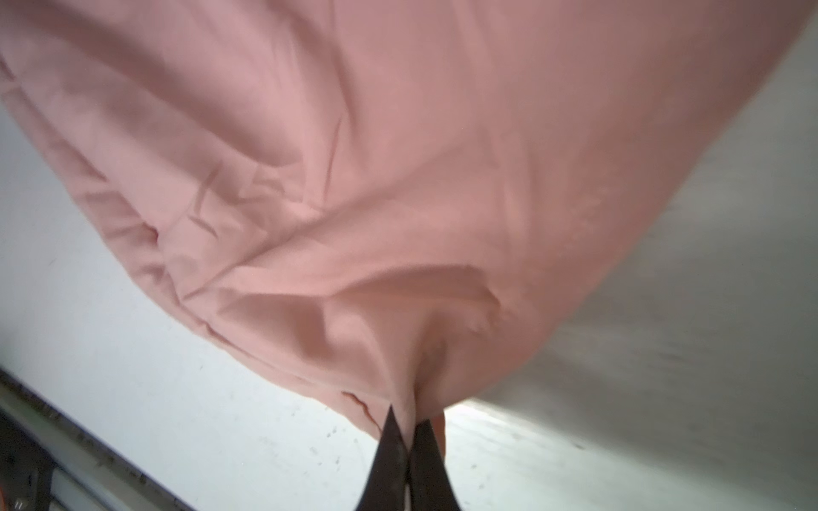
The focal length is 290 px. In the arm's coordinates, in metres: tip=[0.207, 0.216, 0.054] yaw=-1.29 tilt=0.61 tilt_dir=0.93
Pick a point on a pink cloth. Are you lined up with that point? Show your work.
Pink cloth: at (370, 182)
Going straight down, the gripper lands at: (441, 366)
Offset right in the picture ~ -0.029 m
Offset up in the picture ~ 0.080 m
Picture right, in the arm's axes = (cos(yaw), sin(yaw)) = (cos(-1.29), sin(-1.29)) = (0.277, -0.961)
Picture up, in the arm's axes = (-sin(yaw), cos(yaw)) = (0.961, 0.277)
Move = offset right * picture right + offset up * picture up = -0.029 * (0.277, -0.961) + 0.080 * (0.961, 0.277) = (0.069, 0.050) m
Target = tip + move = (0.207, 0.216) + (0.069, 0.050) = (0.276, 0.266) m
Length of the move = sqrt(0.069**2 + 0.050**2) = 0.085 m
Lined up (within 0.02 m)? 0.085 >= 0.02, so no
